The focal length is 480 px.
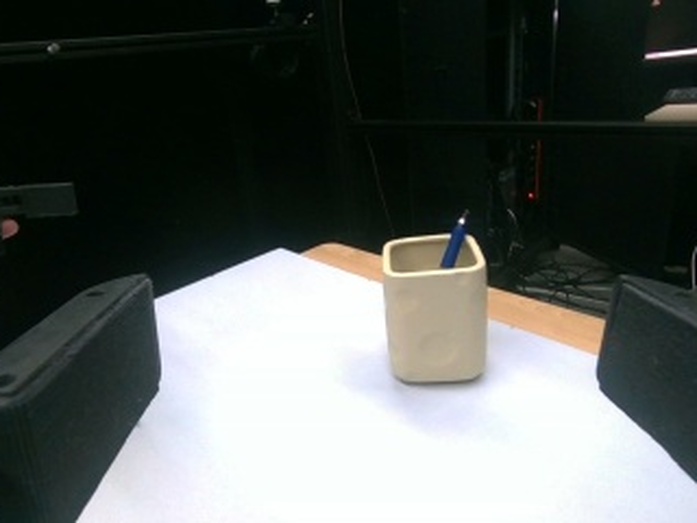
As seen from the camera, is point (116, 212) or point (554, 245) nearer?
point (116, 212)

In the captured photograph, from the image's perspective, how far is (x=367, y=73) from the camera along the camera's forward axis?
152.7 centimetres

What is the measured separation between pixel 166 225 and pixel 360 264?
75.7cm

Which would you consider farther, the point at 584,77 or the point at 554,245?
the point at 554,245

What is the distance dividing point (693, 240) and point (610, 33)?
777 millimetres

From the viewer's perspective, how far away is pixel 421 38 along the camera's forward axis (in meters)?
1.460

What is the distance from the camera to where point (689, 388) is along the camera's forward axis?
2.85 inches

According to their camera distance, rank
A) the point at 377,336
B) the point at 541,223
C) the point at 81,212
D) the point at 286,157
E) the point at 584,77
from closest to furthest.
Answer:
the point at 377,336 → the point at 81,212 → the point at 286,157 → the point at 584,77 → the point at 541,223

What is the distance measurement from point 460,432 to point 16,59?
1.064 metres

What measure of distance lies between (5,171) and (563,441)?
1124 millimetres

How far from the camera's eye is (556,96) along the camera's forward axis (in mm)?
1960

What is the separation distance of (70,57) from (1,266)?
47.7 centimetres

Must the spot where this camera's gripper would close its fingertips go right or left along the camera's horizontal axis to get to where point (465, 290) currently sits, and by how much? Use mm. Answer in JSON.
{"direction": "right", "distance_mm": 85}

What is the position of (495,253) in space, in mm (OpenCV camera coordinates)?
(596, -31, 1959)

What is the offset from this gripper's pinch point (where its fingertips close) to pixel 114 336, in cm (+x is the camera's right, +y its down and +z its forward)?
(-4.3, 0.6, -3.3)

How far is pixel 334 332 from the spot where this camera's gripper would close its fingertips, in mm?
400

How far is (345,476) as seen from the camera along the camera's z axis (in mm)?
326

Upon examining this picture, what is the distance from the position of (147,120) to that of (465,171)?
0.997 m

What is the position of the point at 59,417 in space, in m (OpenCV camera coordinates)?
(-0.040, 0.022, 0.063)

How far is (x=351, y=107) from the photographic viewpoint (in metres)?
1.554

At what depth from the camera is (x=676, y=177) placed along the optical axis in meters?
1.526

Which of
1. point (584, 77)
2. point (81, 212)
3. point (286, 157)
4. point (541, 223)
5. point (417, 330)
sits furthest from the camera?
point (541, 223)

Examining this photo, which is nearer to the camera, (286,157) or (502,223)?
(286,157)

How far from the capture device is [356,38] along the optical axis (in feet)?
4.924

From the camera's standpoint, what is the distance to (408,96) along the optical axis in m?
1.489

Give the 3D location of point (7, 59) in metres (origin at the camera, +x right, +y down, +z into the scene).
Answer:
(-0.671, -0.397, 0.891)

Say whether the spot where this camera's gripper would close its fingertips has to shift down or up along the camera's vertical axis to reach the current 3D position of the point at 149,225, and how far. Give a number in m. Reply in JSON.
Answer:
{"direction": "up", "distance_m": 0.101}
